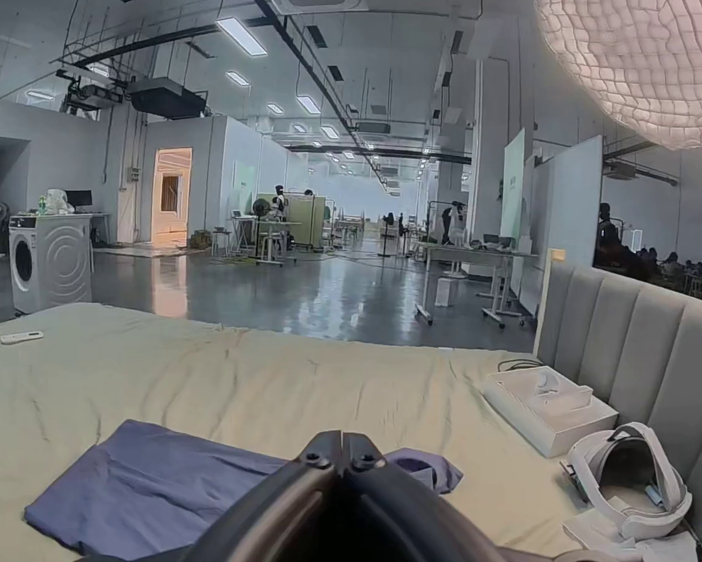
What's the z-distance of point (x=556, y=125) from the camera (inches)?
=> 220.0 in from the camera.
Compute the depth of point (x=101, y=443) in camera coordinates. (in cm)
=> Somewhere near 48.9 cm.
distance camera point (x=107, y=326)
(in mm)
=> Roughly 1082 mm.
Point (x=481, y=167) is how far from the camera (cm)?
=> About 561.0 cm.
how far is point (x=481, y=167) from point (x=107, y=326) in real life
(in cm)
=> About 586.9 cm.
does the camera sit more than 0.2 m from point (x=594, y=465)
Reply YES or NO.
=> YES
